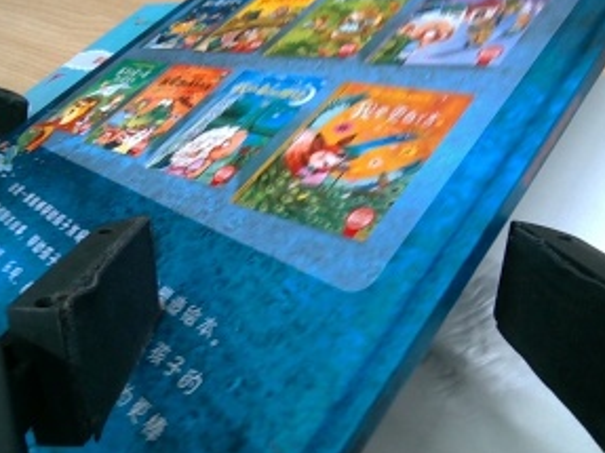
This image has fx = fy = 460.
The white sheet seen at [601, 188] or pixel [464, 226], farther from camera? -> The white sheet seen at [601, 188]
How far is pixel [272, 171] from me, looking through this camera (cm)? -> Approx. 12.1cm
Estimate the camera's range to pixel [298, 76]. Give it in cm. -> Approx. 16.3cm
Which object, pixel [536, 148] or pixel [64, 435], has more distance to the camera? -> Pixel [536, 148]
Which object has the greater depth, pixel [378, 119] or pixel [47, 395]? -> Pixel [378, 119]
